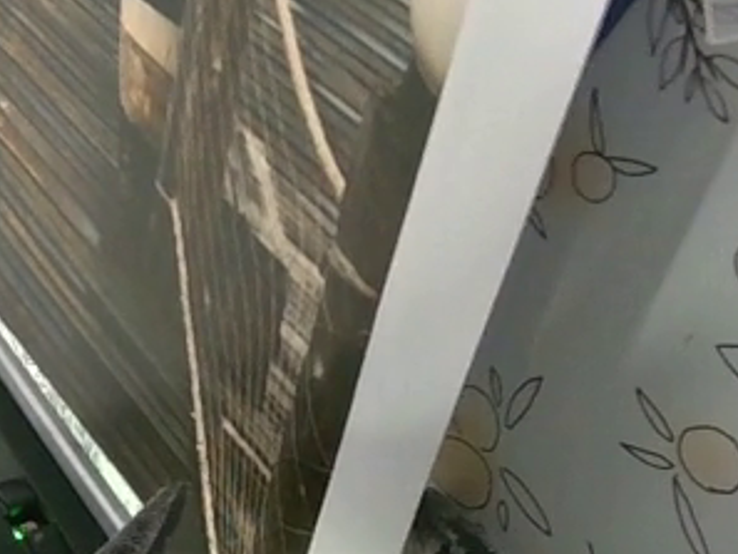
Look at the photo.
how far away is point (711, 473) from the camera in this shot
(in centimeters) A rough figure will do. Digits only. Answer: 11
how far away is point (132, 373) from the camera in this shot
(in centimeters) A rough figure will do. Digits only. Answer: 18
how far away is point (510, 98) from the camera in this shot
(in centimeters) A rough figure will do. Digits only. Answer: 10
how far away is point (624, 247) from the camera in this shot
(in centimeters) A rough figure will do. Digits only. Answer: 11
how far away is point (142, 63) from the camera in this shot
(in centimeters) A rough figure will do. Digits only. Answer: 16
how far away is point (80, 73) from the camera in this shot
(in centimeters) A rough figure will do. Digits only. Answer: 17
